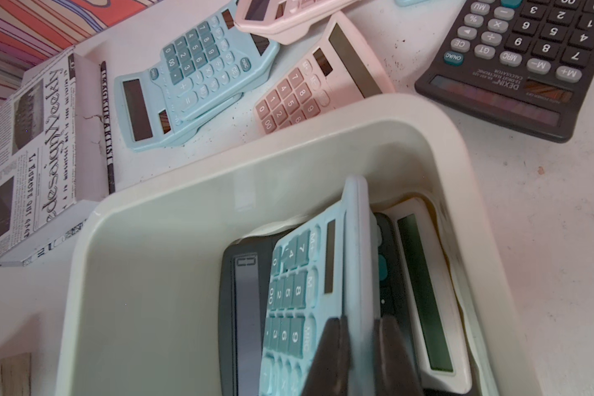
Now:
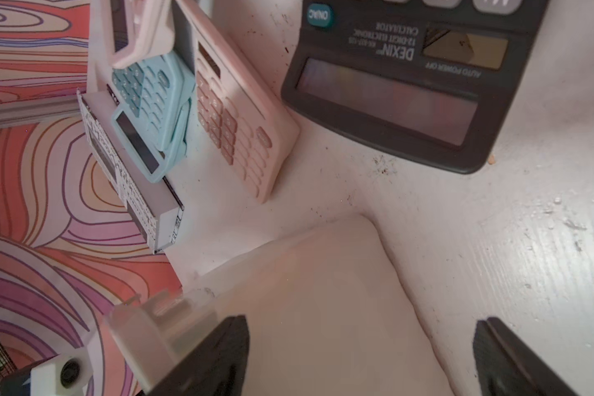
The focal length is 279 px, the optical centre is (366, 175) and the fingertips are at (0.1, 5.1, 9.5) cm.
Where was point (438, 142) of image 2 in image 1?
[541, 122]
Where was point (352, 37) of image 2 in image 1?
[475, 72]
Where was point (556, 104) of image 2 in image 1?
[582, 143]
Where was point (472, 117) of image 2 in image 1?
[558, 118]
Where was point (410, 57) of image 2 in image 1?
[516, 88]
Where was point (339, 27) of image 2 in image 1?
[465, 66]
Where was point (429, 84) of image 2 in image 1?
[529, 101]
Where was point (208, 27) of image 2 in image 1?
[356, 38]
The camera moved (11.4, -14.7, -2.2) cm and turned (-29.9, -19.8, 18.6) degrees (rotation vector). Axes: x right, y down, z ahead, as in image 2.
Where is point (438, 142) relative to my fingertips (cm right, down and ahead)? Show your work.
In image 1: (541, 122)
Lens distortion: small
Corrected for the turn = (541, 122) rotated by (29.9, 19.8, -18.6) degrees = (785, -302)
Parallax in y = -302 - 142 = -444 px
Pixels from centre = -302 - 175 = -477 px
Depth = (focal length * move down - pixels from centre * move ahead) / parallax = (279 * (-14.7) - (-477) * (-2.2)) / (-444) = (-4101.3 - 1049.4) / (-444) = -5150.7 / (-444) = 11.6 cm
Right of the camera = (x - centre x) * depth / focal length = (438 - 366) * 11.6 / 279 = 3.0 cm
Down from the camera = (y - centre y) * depth / focal length = (142 - 175) * 11.6 / 279 = -1.4 cm
Offset = (right, down, depth) - fingertips = (3.0, -1.4, 11.6) - (0.1, 5.1, 9.5) = (2.9, -6.5, 2.1) cm
Between the fingers? no
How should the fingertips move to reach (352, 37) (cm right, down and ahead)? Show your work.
In image 1: (475, 72)
Lens distortion: small
Corrected for the turn = (475, 72) rotated by (29.9, 19.8, -18.6) degrees = (614, -339)
Parallax in y = -339 - 37 = -376 px
Pixels from centre = -339 - 175 = -514 px
Depth = (focal length * move down - pixels from centre * move ahead) / parallax = (279 * (-14.7) - (-514) * (-2.2)) / (-376) = (-4101.3 - 1130.8) / (-376) = -5232.1 / (-376) = 13.9 cm
Right of the camera ~ -0.7 cm
Down from the camera ~ -6.5 cm
Offset = (right, down, depth) - fingertips = (-0.7, -6.5, 13.9) - (0.1, 5.1, 9.5) = (-0.8, -11.6, 4.4) cm
Between the fingers? no
